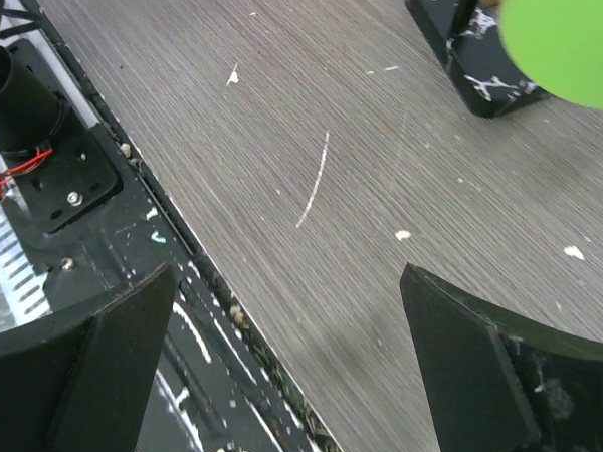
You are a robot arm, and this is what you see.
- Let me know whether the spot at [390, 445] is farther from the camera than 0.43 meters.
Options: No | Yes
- No
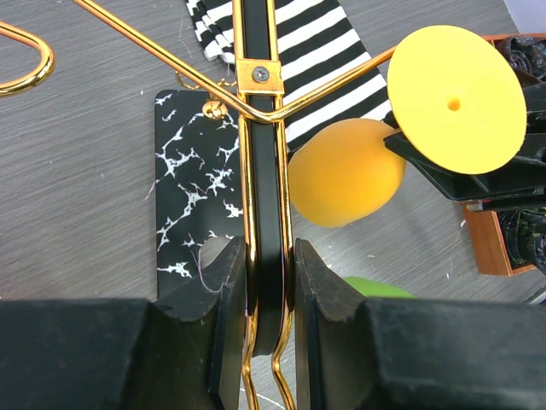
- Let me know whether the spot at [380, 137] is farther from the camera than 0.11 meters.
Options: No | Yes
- Yes
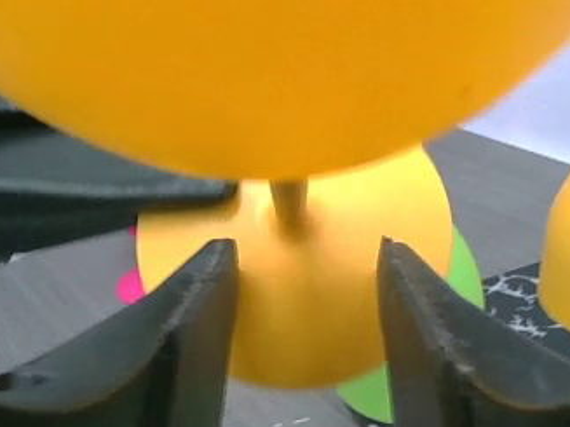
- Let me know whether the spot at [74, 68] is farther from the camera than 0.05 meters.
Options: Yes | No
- Yes
